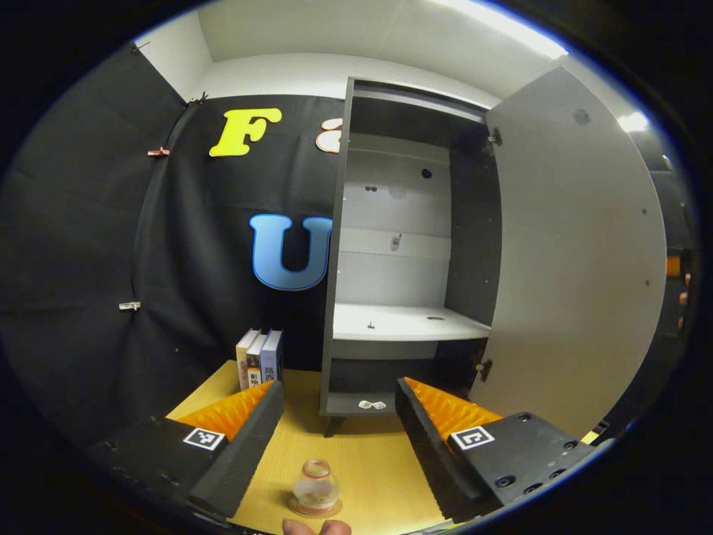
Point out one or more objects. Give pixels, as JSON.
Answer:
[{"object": "bottle", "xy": [315, 488]}]

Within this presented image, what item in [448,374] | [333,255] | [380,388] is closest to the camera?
[333,255]

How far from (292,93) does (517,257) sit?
1198 millimetres

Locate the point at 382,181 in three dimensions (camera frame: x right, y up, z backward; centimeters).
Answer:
(8.3, 30.1, -69.1)

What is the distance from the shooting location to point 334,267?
1.282ft

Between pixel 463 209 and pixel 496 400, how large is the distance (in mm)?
575

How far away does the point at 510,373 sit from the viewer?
1.138ft

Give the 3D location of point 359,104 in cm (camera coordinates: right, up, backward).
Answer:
(1.6, 46.1, -46.2)

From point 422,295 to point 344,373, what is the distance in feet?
1.157

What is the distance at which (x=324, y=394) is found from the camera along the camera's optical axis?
40.7 centimetres

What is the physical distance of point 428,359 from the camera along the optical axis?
2.315 feet

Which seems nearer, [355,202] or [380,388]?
[380,388]

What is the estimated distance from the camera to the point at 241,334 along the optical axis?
2.659ft

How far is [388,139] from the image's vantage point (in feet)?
2.254

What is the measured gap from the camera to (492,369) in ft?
1.328

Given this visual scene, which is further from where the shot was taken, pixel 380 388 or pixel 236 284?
pixel 236 284

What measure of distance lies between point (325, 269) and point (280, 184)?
401mm

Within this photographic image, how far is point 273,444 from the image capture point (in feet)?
1.253
